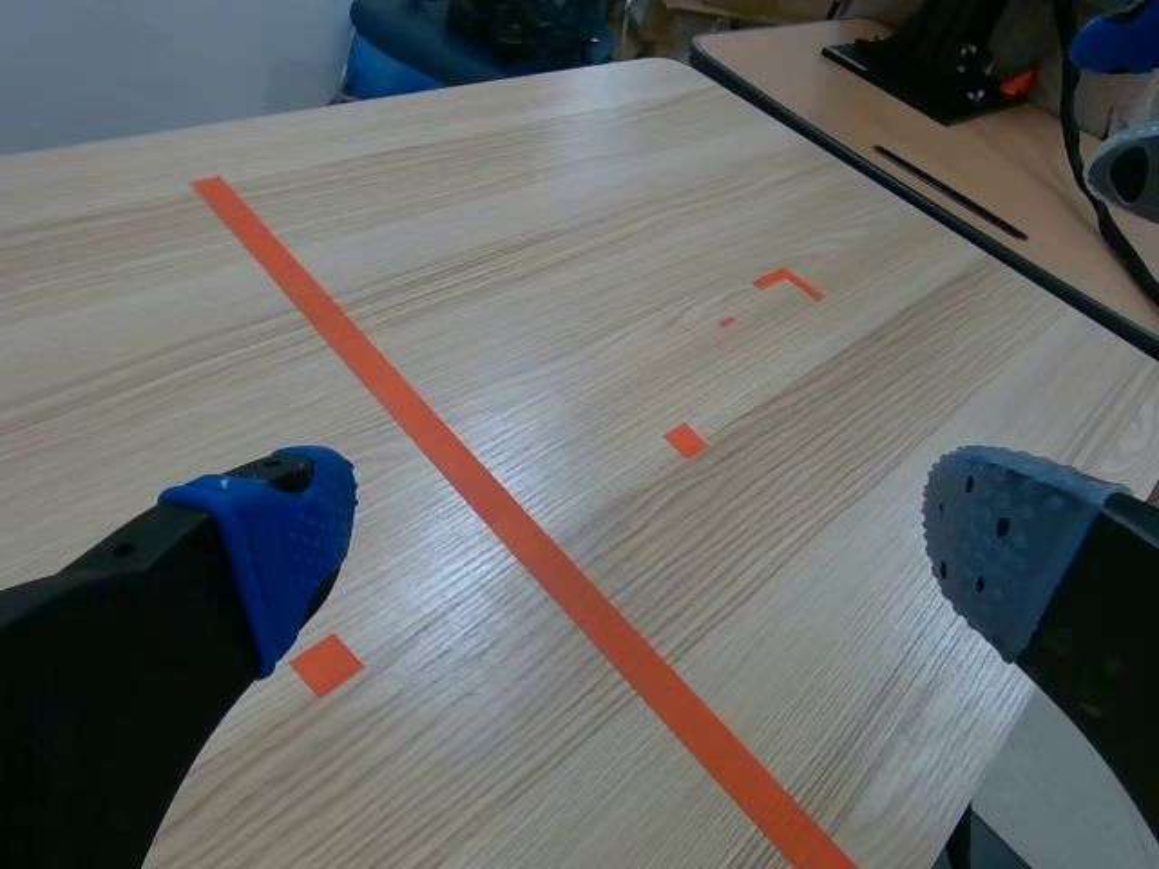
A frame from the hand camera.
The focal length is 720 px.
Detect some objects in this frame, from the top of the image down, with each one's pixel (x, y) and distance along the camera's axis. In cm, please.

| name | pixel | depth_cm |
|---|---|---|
| blue chair | [411, 35] | 121.1 |
| orange tape strip | [683, 439] | 39.5 |
| orange tape strip | [328, 663] | 27.2 |
| orange tape strip | [761, 797] | 27.8 |

